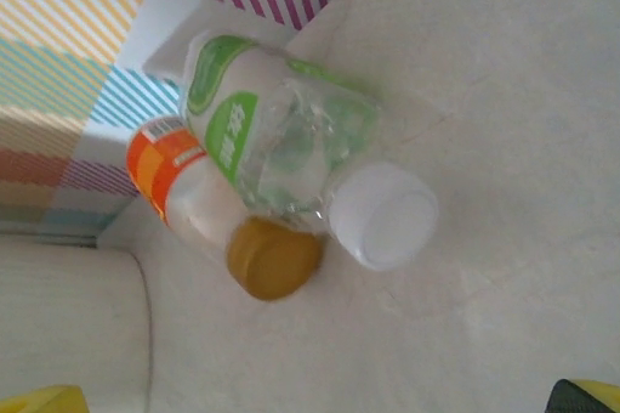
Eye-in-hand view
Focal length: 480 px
Question: Is a leftward sweep from the image centre the one that risks meeting the orange-labelled bottle near (177, 184)? Return JSON.
Answer: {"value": "yes"}

Question: To have a horizontal scan of the image reach the orange-labelled bottle near (177, 184) only after the white cap near (382, 215), should it begin at the left or right edge? Return JSON.
Answer: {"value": "right"}

Question: Reading the photo as a north-up map, which of the orange-labelled bottle near (177, 184) or the brown cap near (273, 256) would you reach first when walking in from its southern edge? Return JSON.
Answer: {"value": "the brown cap"}

Question: If the image is read out row by row starting from the top, is the brown cap near (273, 256) reached after the crushed green-labelled bottle near (278, 129)? Return JSON.
Answer: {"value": "yes"}

Question: Cutting away the image from the bottom up, is the crushed green-labelled bottle near (278, 129) gone before the white cap near (382, 215)? Return JSON.
Answer: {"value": "no"}

